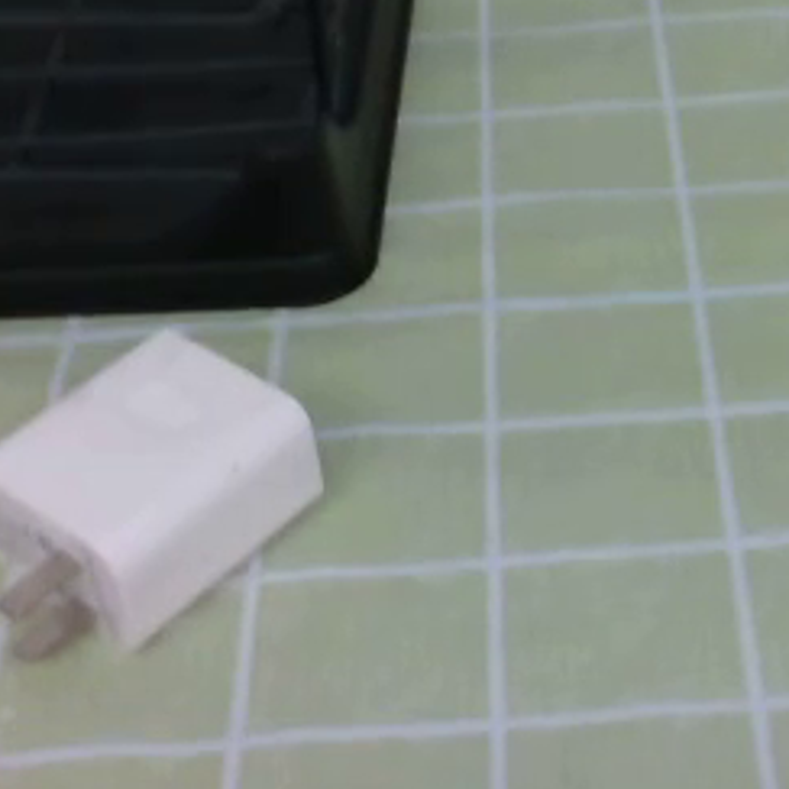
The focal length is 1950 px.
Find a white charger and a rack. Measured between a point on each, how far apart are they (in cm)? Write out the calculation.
White charger: pixel (176, 460), depth ≈ 39.8 cm
Rack: pixel (17, 17), depth ≈ 53.2 cm
Difference in the image plane ≈ 13.2 cm
Depth difference = 53.2 - 39.8 = 13.4 cm
Distance = sqrt(difference in the image plane^2 + depth difference^2) = sqrt(13.2^2 + 13.4^2) = 18.8 cm
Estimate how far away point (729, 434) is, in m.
0.441
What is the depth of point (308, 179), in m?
0.465
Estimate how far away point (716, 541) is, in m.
0.416
